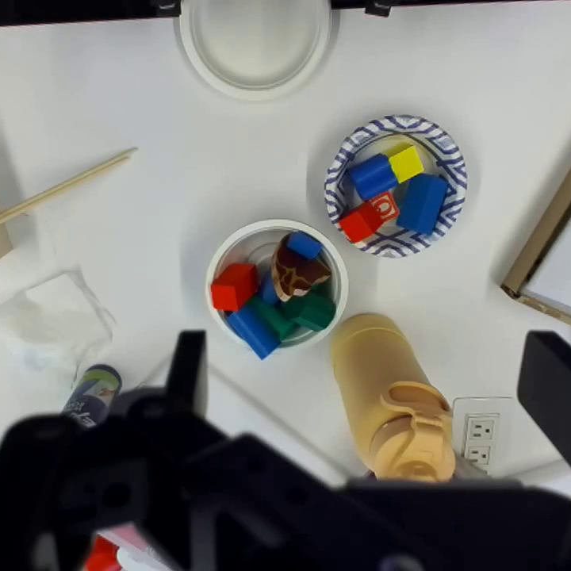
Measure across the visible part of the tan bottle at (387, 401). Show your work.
Physical size ≈ 8.6 cm
Edge pixels: (345, 414), (434, 387)
Size in pixels = sqrt((434 - 345)^2 + (414 - 387)^2) = 93 px
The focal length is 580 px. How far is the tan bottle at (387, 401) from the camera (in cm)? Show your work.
Distance from the camera = focal length * physical size / size in pixels = 580 * 8.6 / 93 = 53.6 cm
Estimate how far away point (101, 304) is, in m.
0.684
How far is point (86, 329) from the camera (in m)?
0.684
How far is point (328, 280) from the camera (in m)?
0.665
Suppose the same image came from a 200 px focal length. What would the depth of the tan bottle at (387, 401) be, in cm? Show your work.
Distance from the camera = focal length * physical size / size in pixels = 200 * 8.6 / 93 = 18.5 cm
